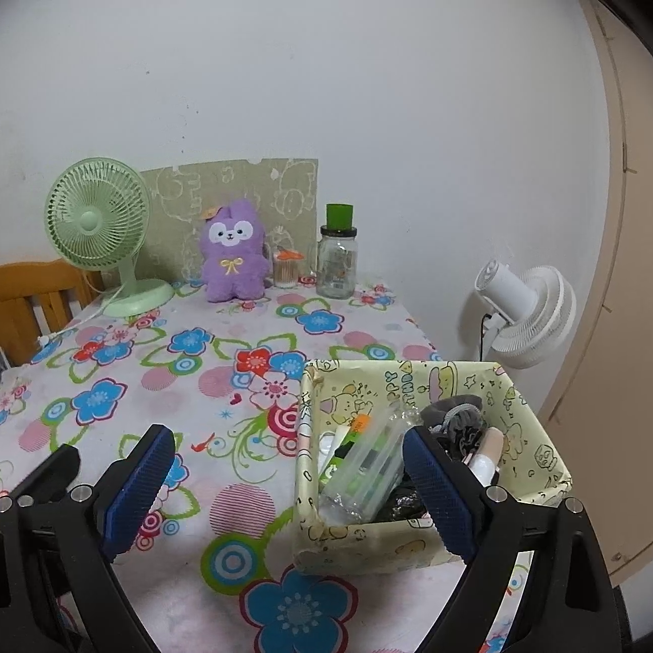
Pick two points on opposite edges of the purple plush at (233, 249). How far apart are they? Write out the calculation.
Physical size: about 12.7 cm
Endpoints: (201, 252), (262, 247)
Size in pixels = sqrt((262 - 201)^2 + (252 - 247)^2) = 61 px
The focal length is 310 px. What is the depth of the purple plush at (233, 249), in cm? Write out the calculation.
Depth = focal length * physical size / size in pixels = 310 * 12.7 / 61 = 64.5 cm
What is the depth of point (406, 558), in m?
0.14
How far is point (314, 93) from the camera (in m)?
0.51
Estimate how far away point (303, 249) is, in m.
0.71
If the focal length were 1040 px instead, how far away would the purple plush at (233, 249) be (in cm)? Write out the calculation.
Depth = focal length * physical size / size in pixels = 1040 * 12.7 / 61 = 216.5 cm
